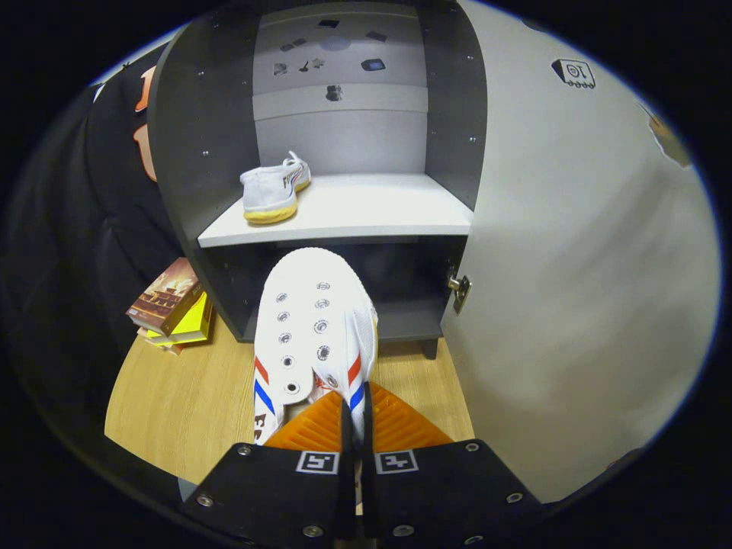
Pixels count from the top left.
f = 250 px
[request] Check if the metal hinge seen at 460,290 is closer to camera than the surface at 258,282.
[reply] Yes
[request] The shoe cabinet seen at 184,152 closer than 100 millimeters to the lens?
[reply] No
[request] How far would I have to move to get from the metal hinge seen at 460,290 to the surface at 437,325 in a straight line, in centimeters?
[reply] About 10.7 centimeters
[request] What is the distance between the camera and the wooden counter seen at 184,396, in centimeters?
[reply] About 34.4 centimeters
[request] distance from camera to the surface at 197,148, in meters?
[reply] About 0.217 meters
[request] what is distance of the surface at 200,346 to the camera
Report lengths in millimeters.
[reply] About 460 millimeters
